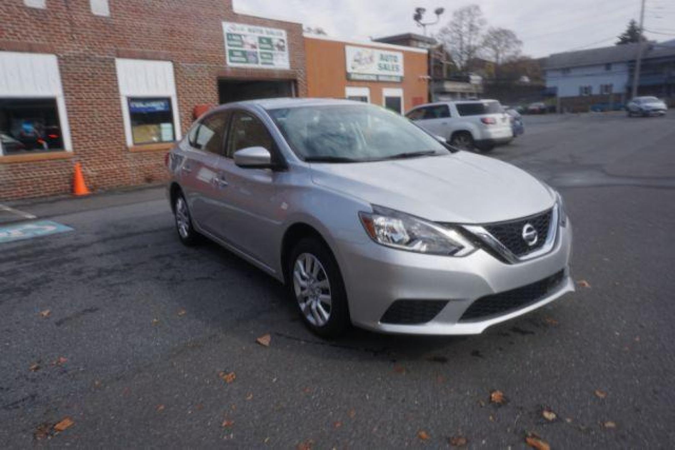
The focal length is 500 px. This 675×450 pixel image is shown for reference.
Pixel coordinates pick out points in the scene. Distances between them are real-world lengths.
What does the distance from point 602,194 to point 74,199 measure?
10459 mm

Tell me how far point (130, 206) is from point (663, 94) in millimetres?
71222

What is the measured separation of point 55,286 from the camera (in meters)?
4.88

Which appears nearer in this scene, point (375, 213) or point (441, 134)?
point (375, 213)

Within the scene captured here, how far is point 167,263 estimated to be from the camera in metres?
5.46

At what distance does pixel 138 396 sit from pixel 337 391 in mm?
1162

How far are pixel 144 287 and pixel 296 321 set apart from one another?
1.79 m

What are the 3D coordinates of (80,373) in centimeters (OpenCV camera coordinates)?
(-164, 95, 318)

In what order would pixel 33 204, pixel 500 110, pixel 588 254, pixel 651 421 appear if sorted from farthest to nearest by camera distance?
1. pixel 500 110
2. pixel 33 204
3. pixel 588 254
4. pixel 651 421

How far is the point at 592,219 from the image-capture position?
6.79 m

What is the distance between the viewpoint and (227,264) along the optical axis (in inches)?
209

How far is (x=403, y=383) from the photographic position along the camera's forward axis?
115 inches

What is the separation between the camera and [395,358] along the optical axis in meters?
3.19

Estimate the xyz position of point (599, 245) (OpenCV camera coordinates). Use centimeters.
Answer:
(291, 22, 554)

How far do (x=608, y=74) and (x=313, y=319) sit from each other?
7416 centimetres

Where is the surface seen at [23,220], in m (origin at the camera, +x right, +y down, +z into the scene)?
(-5.37, -0.08, 8.52)

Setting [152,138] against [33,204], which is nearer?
[33,204]

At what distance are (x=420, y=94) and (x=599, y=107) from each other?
45.7m

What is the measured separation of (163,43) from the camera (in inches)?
504

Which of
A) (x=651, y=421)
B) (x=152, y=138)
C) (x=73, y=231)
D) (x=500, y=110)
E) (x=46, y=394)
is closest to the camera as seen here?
(x=651, y=421)

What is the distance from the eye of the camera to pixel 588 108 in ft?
208

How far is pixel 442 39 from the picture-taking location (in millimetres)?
69938

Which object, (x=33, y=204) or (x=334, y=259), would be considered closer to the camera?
(x=334, y=259)
